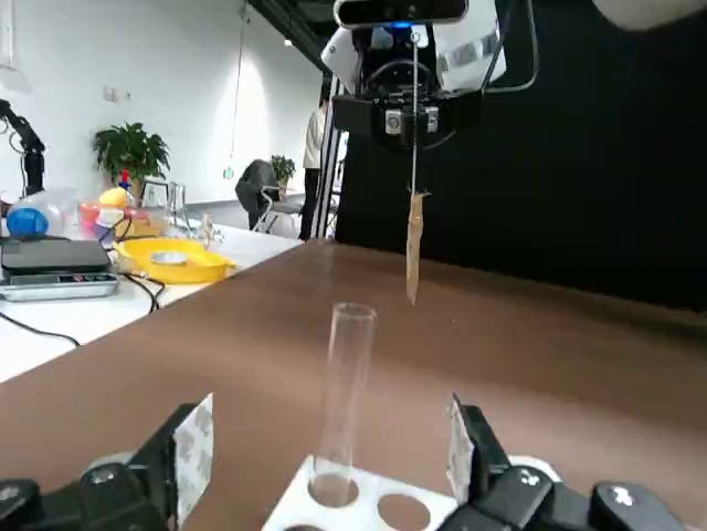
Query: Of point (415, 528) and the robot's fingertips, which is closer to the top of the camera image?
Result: the robot's fingertips
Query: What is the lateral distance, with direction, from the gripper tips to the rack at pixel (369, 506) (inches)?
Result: right: 0.5 inches
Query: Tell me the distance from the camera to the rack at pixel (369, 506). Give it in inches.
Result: 7.1 inches
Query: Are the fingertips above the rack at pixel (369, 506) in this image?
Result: yes
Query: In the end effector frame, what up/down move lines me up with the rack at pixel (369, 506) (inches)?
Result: down: 2.0 inches
